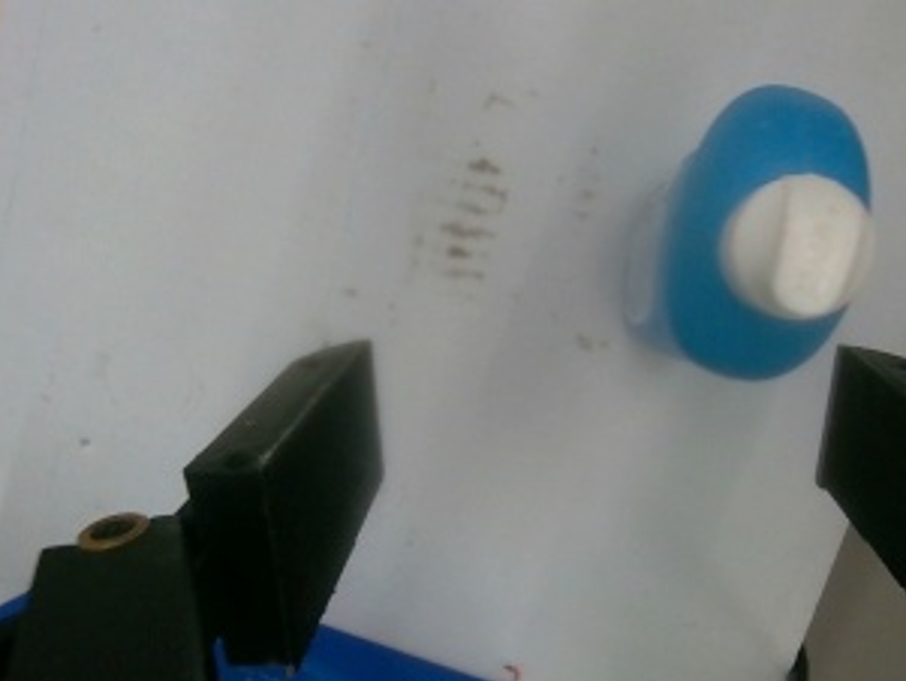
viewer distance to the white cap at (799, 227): 0.142 meters
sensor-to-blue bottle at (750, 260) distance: 0.148 meters
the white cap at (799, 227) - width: 0.031 meters
